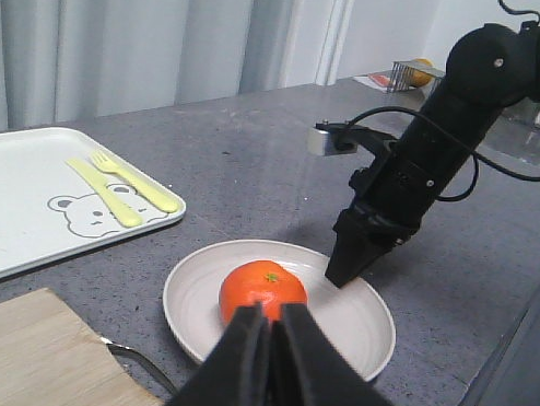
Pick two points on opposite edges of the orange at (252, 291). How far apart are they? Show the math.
Actual size ≈ 6.9 cm
Opposite edges: (220, 294), (304, 288)
Size in the image = sqrt((304 - 220)^2 + (294 - 288)^2) = 84 px
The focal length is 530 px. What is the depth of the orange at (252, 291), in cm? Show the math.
Depth = focal length * actual size / size in the image = 530 * 6.9 / 84 = 43.5 cm
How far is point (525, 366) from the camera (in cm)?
112.6
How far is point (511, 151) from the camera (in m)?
1.070
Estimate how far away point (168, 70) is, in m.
0.905
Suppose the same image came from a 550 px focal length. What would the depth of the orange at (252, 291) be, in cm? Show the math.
Depth = focal length * actual size / size in the image = 550 * 6.9 / 84 = 45.2 cm
